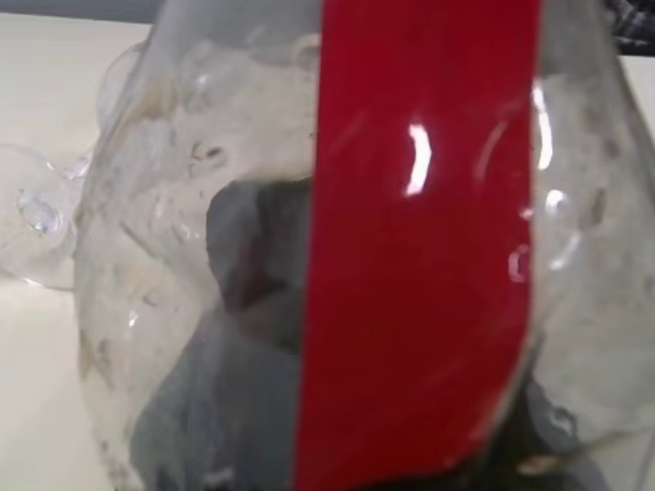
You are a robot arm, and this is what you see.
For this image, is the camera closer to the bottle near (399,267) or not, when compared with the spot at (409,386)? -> no
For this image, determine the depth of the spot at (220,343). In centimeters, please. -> 10.3
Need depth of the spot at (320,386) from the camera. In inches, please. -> 3.7
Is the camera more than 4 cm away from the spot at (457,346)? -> yes
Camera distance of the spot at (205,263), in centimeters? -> 12.5
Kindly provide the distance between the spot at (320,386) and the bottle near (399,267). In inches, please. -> 1.3
